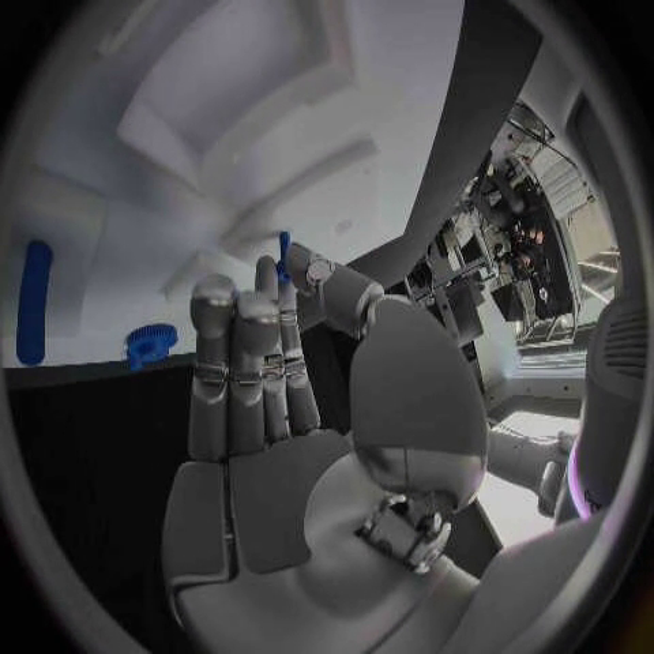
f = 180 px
Given the surface at (290, 166) and the surface at (455, 312), return the one farther from the camera.
The surface at (455, 312)

Given the surface at (455, 188) and the surface at (326, 215), return the one farther from the camera.
The surface at (455, 188)

Given the surface at (299, 173) and the surface at (256, 230), return the one farther from the camera.
The surface at (256, 230)

Find the distance between the surface at (363, 173) and the camera. (Unit: millimetres) A rough figure will do. Say it as you would aloud.
One hundred eight millimetres

